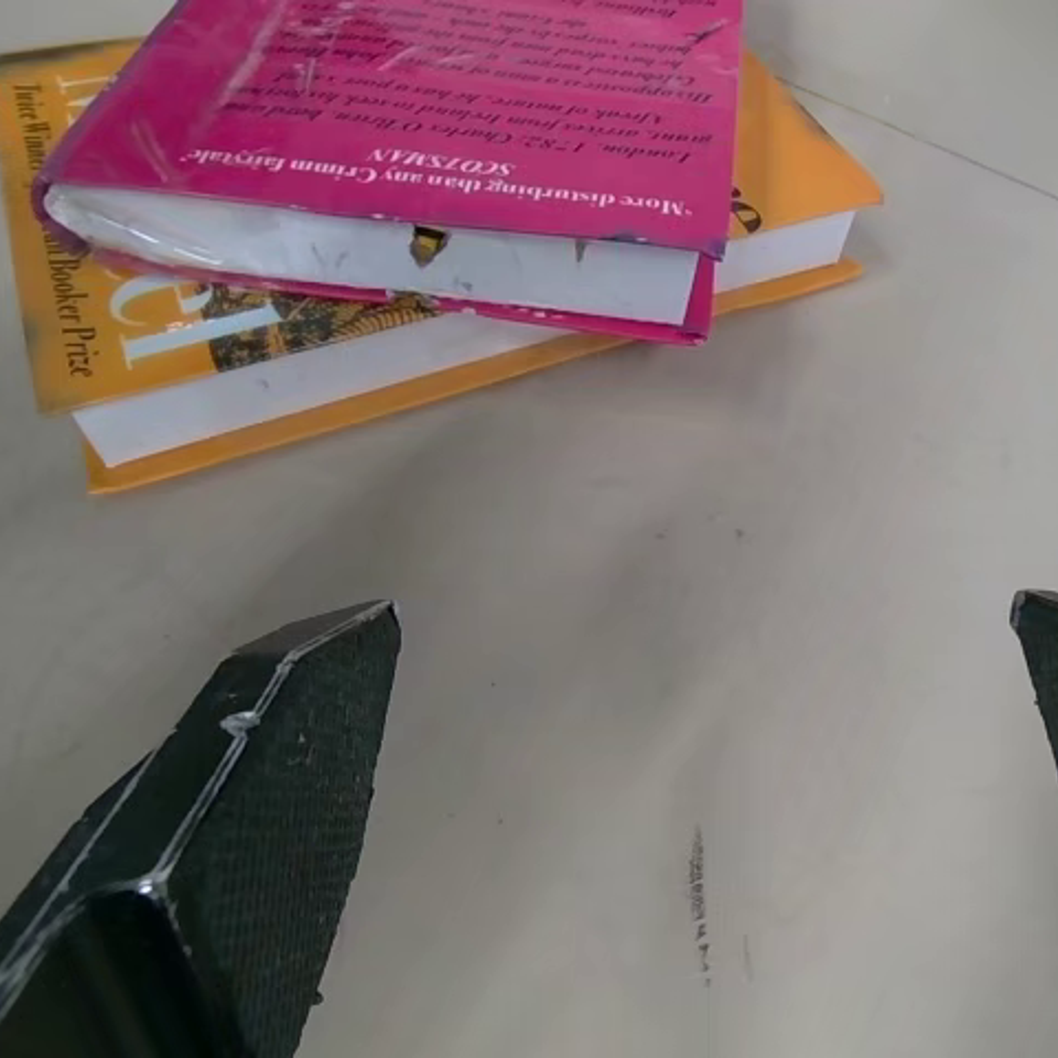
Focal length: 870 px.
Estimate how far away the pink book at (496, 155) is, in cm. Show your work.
Real size ≈ 15.7 cm
Opposite edges: (76, 124), (731, 173)
Size in pixels = √((731 - 76)² + (173 - 124)²) = 657 px
Distance from the camera = focal length × real size / size in pixels = 870 × 15.7 / 657 = 20.8 cm
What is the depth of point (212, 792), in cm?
6.2
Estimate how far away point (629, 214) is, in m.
0.199
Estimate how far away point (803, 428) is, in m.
0.241
